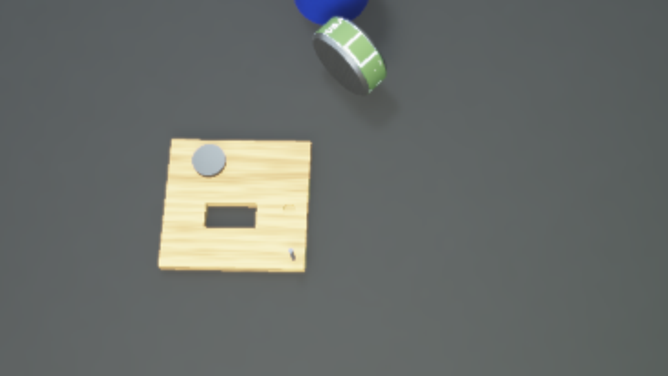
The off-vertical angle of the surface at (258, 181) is 90°.
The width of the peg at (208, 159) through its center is 3.6cm.
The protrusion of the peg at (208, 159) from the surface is 0.7cm.
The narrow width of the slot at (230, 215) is 2.8cm.
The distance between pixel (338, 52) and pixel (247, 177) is 16.4cm.
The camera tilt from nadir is 21°.
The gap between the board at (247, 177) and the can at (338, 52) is 7.3cm.
